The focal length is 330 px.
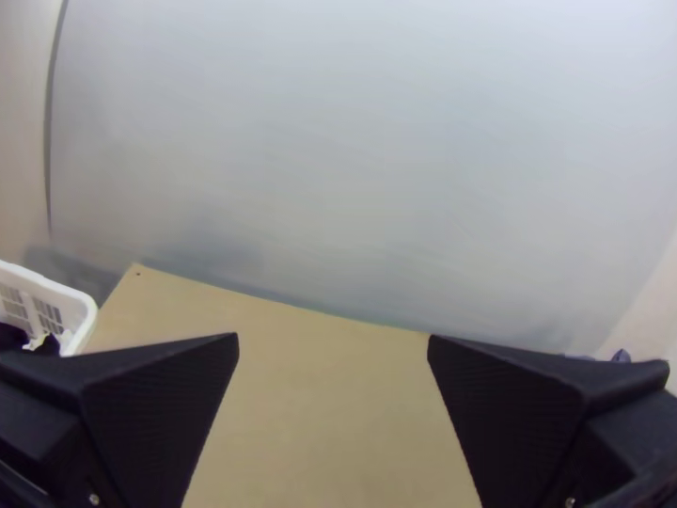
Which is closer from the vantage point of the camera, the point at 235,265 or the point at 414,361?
the point at 414,361

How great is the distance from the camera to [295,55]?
0.47 meters

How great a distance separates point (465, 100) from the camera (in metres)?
0.51

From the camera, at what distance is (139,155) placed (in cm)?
54.1

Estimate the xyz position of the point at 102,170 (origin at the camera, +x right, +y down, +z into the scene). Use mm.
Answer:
(-505, -183, 548)

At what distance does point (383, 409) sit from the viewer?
0.45 metres

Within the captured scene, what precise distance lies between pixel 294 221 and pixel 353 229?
115mm

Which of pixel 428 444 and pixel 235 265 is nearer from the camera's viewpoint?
pixel 428 444

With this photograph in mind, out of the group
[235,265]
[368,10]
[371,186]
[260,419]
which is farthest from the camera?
[235,265]

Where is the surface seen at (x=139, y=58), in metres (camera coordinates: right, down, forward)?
(-0.372, -0.372, 0.445)

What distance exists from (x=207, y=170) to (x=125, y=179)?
0.648 ft

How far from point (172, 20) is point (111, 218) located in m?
0.45

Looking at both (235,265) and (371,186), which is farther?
(235,265)

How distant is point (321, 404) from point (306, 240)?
0.33 m

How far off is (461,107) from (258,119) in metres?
0.36

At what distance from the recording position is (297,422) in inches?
15.17

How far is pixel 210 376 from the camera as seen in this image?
3.24 inches

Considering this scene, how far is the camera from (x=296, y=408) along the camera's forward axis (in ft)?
1.33

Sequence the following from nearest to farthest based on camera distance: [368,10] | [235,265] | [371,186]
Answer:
[368,10] < [371,186] < [235,265]

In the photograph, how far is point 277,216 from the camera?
621mm

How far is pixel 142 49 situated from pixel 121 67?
5.8 cm

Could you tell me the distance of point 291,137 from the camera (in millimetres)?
545

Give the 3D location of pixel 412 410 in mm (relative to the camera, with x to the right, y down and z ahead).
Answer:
(117, 245, 458)
